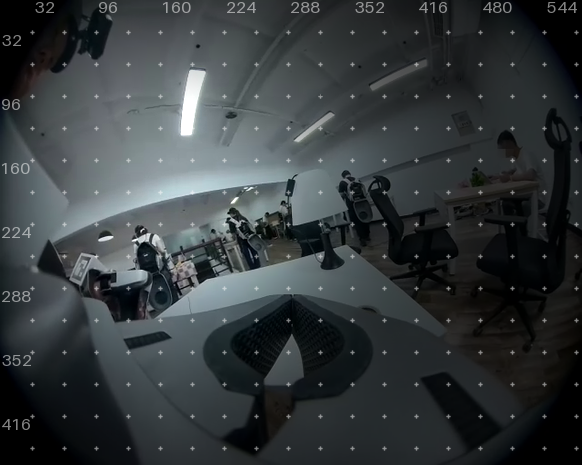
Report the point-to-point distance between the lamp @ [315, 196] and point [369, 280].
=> 1.0 ft
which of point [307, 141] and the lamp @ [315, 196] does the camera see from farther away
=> point [307, 141]
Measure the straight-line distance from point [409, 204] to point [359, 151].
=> 6.6 ft
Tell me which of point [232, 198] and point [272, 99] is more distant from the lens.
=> point [232, 198]
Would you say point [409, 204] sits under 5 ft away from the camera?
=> nope
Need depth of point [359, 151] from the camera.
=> 11.3 ft
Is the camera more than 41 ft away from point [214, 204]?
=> nope
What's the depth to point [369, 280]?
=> 1.2 ft
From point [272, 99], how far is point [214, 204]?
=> 13.9 ft
